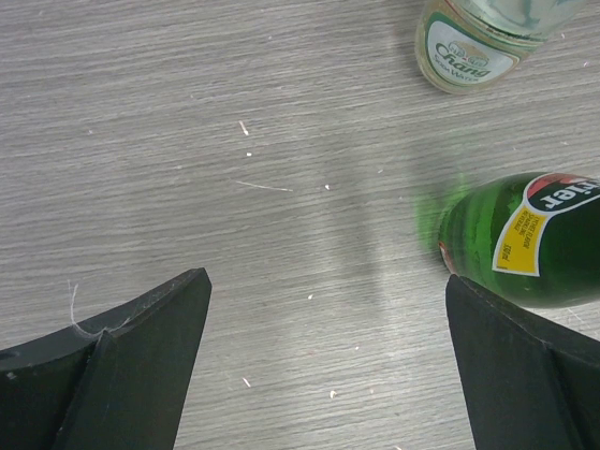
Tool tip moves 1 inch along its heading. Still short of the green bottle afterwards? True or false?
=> false
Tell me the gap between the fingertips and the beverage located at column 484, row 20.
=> Distance is 5.3 inches.
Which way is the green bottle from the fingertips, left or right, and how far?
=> Roughly 3.3 inches to the right.
